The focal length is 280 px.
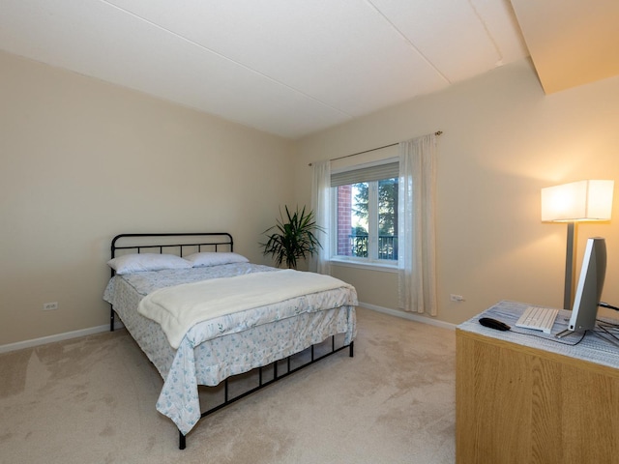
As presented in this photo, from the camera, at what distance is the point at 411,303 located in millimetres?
3445

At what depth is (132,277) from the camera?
2660 mm

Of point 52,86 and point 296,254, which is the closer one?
point 52,86

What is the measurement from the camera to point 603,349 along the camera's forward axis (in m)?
1.09

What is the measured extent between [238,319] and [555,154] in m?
3.02

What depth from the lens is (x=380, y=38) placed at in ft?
7.63

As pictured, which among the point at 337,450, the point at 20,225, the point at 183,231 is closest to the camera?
the point at 337,450

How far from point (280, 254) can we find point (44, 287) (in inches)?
106

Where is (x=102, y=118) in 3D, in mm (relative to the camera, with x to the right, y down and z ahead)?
(-2265, -1241, 3084)

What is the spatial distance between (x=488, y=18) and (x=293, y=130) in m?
2.87

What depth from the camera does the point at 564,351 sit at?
1085 millimetres

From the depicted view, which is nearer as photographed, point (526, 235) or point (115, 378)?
point (115, 378)

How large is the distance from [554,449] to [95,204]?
397cm

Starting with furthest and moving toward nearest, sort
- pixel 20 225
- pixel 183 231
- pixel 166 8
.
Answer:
pixel 183 231 > pixel 20 225 > pixel 166 8

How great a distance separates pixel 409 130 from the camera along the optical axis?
349 cm

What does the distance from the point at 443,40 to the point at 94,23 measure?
2.77 metres

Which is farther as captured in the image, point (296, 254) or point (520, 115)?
point (296, 254)

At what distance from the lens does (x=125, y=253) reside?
3268 mm

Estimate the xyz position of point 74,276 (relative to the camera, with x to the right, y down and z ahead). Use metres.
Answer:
(-2.46, 0.47, 2.97)

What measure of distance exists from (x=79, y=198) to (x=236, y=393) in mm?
2604

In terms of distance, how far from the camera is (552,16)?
1606 millimetres

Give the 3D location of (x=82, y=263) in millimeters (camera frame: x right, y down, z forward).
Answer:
(-2415, 335, 3008)

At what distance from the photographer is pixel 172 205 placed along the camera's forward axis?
11.8 ft
